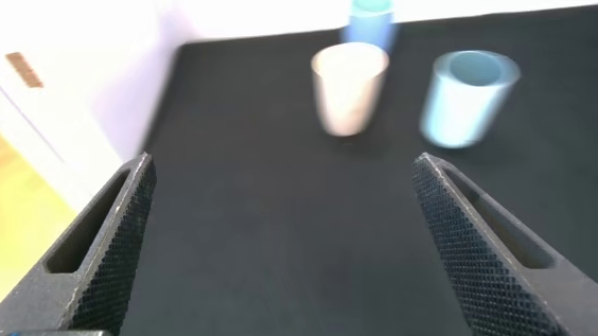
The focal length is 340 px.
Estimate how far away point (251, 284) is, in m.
0.367
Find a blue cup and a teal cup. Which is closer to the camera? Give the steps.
Blue cup: at (370, 18), depth ≈ 47.9 cm
Teal cup: at (465, 98), depth ≈ 37.3 cm
Comparison: 37.3 < 47.9
Answer: teal cup
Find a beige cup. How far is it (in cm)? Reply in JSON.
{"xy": [349, 87], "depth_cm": 40.7}
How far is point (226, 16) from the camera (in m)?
0.676
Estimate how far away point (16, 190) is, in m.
1.589
